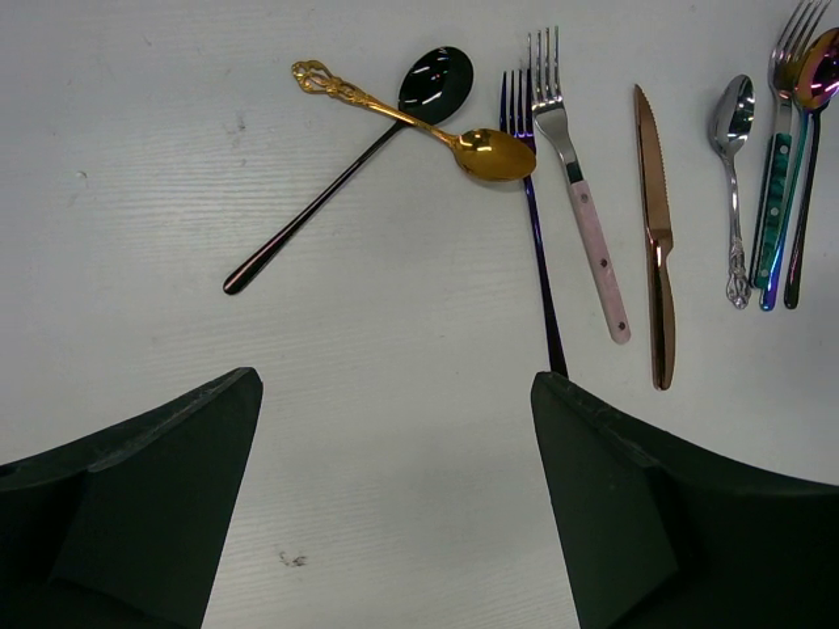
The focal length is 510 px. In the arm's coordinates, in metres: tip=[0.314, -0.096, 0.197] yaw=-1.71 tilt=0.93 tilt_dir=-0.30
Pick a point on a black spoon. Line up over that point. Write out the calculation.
Black spoon: pixel (344, 172)
Spot straight below the gripper: (348, 359)
Gap right in the picture ~ -0.004 m
Gap up in the picture ~ 0.118 m
Picture right, in the arm's axes = (cos(yaw), sin(yaw)) = (cos(-1.71), sin(-1.71)) = (-0.139, -0.990)
Picture up, in the arm's axes = (-sin(yaw), cos(yaw)) = (0.990, -0.139)
Move = gap right * picture right + gap up * picture up = -0.004 * (-0.139, -0.990) + 0.118 * (0.990, -0.139) = (0.117, -0.012) m
New position = tip + move = (0.314, -0.096) + (0.117, -0.012) = (0.431, -0.108) m
Distance to move = sqrt(0.117**2 + (-0.012)**2) = 0.118 m
Lined up before the move (within 0.02 m)? 0.118 >= 0.02, so no
